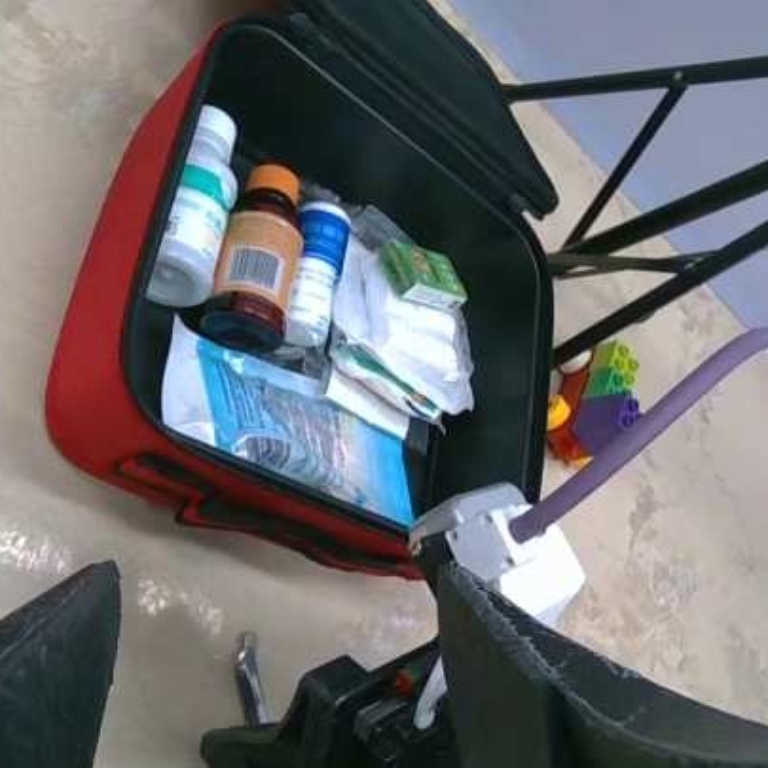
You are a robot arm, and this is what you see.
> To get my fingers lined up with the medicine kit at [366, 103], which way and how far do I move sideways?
3.7 cm to the right, roughly.
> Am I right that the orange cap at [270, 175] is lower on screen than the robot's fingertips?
No.
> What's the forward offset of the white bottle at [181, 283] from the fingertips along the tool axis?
It's 22.1 cm.
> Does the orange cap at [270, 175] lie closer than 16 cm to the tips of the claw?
no
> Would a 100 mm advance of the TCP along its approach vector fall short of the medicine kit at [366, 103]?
yes
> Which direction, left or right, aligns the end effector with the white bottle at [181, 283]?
Left, judging by the image.
